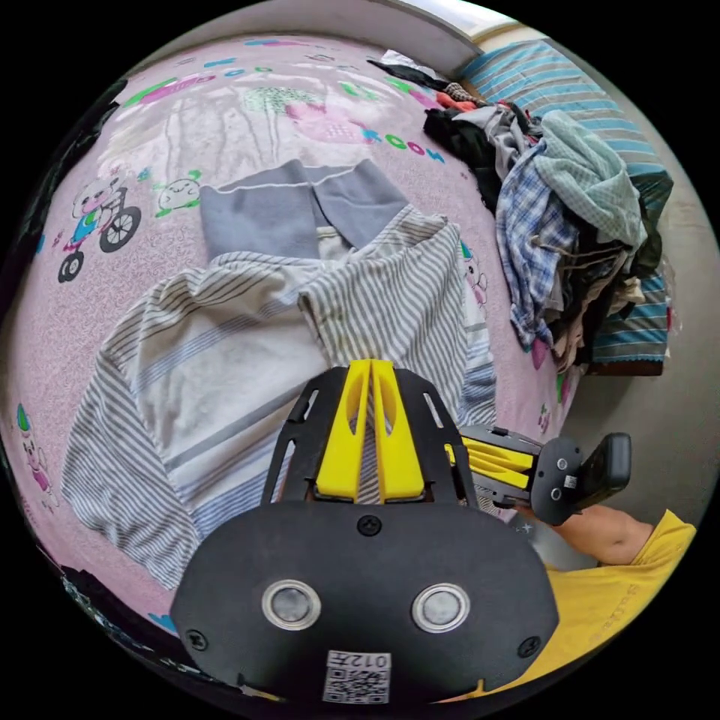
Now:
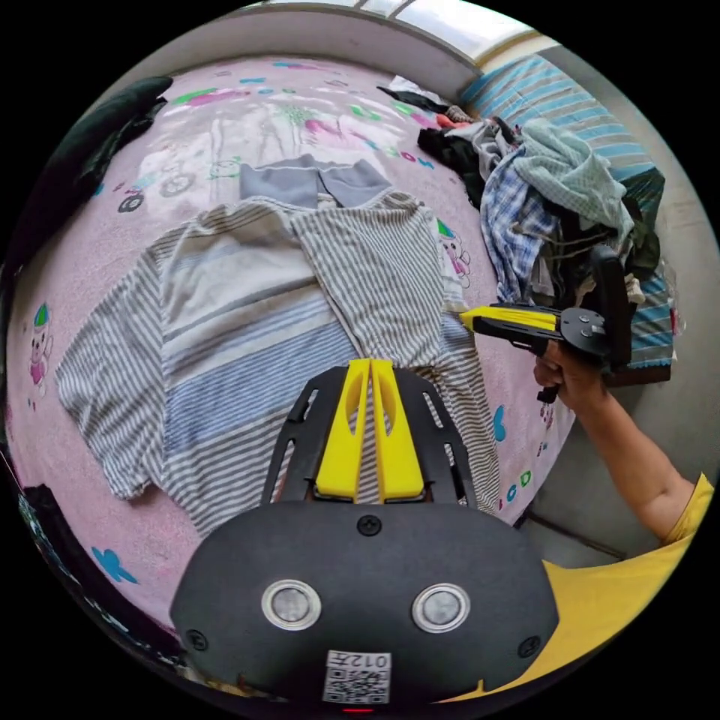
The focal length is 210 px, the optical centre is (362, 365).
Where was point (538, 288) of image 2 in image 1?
[549, 304]
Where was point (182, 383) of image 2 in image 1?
[202, 505]
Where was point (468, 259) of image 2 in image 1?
[485, 283]
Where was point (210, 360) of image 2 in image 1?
[228, 479]
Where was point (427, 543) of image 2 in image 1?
on the gripper
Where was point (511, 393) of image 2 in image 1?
[515, 416]
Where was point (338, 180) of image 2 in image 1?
[338, 196]
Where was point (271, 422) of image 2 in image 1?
hidden
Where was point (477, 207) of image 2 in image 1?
[491, 210]
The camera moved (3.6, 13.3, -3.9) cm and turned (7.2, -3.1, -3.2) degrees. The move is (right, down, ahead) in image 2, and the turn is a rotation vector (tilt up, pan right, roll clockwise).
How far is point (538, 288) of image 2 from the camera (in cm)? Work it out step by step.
Match in image 1: (549, 304)
Lens distortion: too large to triangulate
Depth by eye ≈ 44.7 cm
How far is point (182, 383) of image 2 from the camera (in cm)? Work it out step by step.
Match in image 1: (202, 505)
Lens distortion: too large to triangulate
Depth by eye ≈ 18.3 cm
